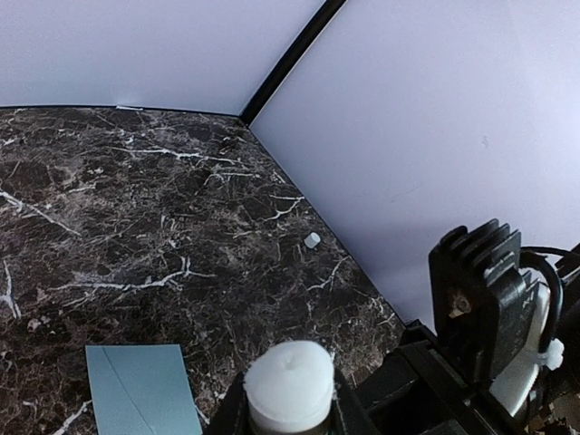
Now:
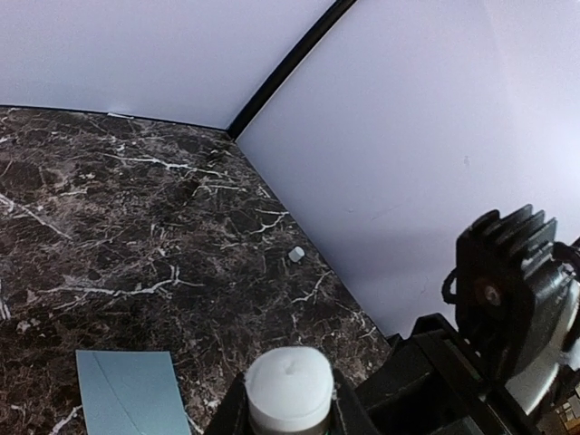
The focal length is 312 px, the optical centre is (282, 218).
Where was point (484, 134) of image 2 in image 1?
[502, 113]
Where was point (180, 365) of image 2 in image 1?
[191, 358]
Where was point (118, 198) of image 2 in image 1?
[127, 191]
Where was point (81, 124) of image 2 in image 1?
[88, 119]
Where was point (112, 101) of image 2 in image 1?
[120, 95]
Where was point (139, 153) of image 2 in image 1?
[148, 145]
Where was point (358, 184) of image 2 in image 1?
[374, 166]
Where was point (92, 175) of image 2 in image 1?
[101, 170]
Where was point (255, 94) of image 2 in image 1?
[266, 78]
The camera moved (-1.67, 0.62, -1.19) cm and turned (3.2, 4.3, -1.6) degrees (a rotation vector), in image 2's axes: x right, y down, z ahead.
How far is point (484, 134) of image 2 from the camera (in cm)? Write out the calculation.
Same point in image 1: (502, 113)
Lens distortion: too large to triangulate
Depth ≈ 56.4 cm
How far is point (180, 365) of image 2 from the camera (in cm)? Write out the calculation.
Same point in image 1: (191, 358)
Lens distortion: too large to triangulate
Depth ≈ 32.0 cm
